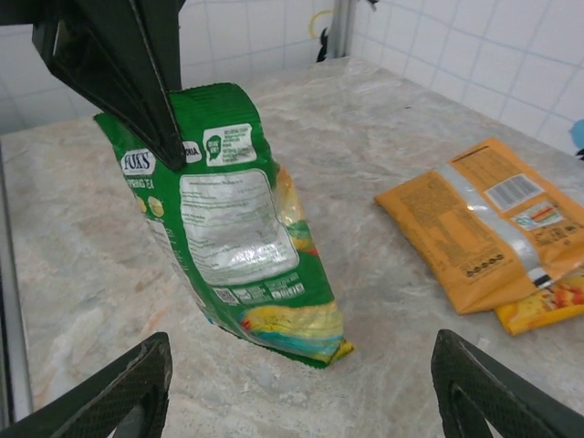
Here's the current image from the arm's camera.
Counting only the direction the gripper points, the green snack packet near (233, 229) is ahead of the jaw tips by 2.8 inches.
Relative to the jaws, the side-to-side position of the green snack packet near (233, 229) is 1.2 inches left.
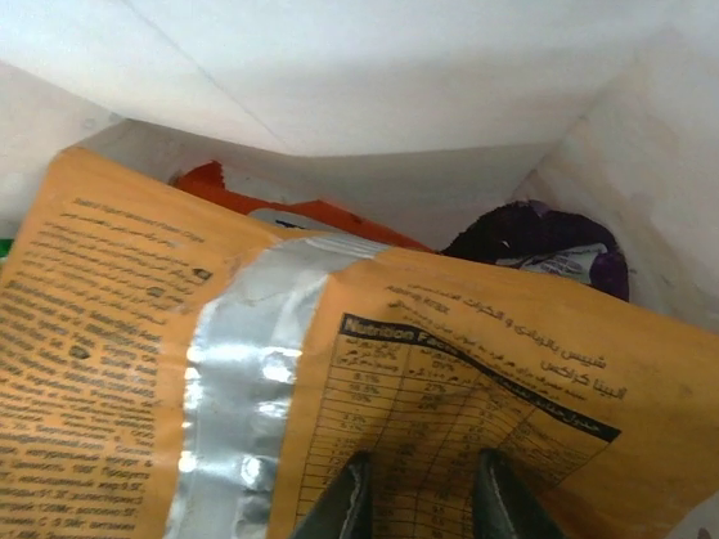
Relative to the jaws, the side-to-side position of the orange packet near (538, 372) is 0.7 inches right.
